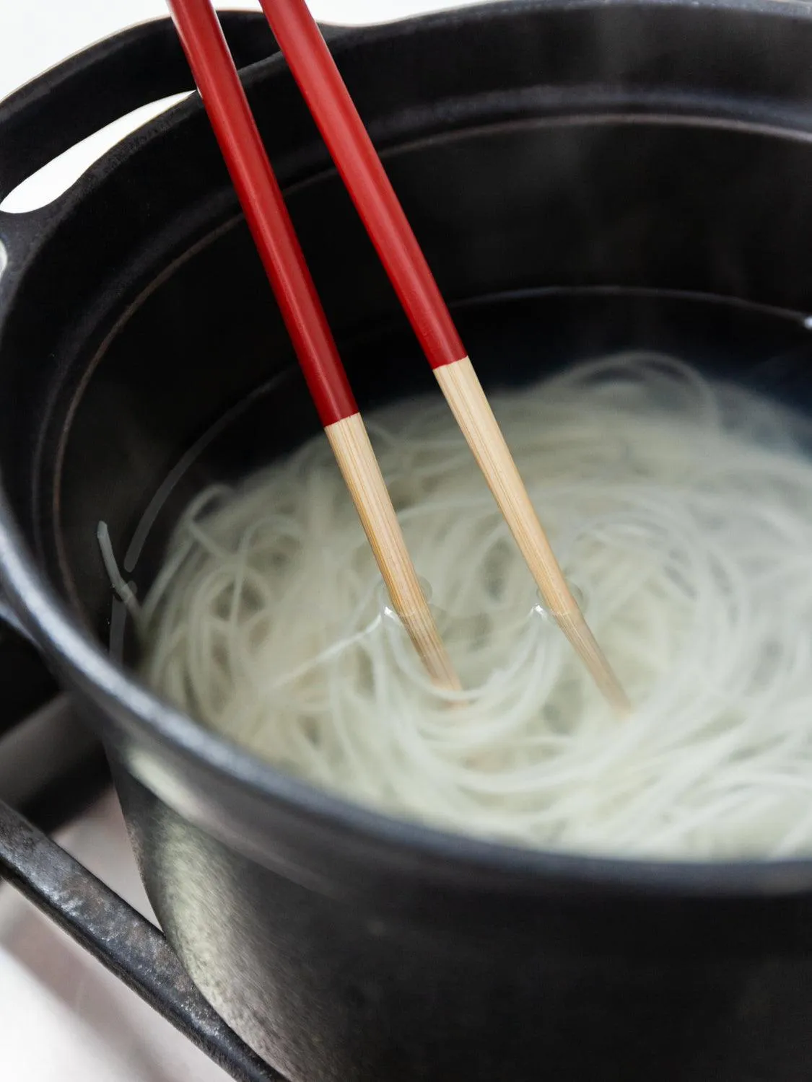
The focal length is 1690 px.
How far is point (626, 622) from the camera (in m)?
0.444
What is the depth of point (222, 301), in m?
0.474
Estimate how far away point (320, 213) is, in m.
0.480
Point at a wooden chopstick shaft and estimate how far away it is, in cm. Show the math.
Position in the image: (522, 519)
Endpoints: (447, 367), (619, 711)
Size in pixels = sqrt((619 - 447)^2 + (711 - 367)^2) = 385 px
Physical size ≈ 9.5 cm
Depth = focal length * physical size / size in pixels = 1690 * 9.5 / 385 = 41.7 cm
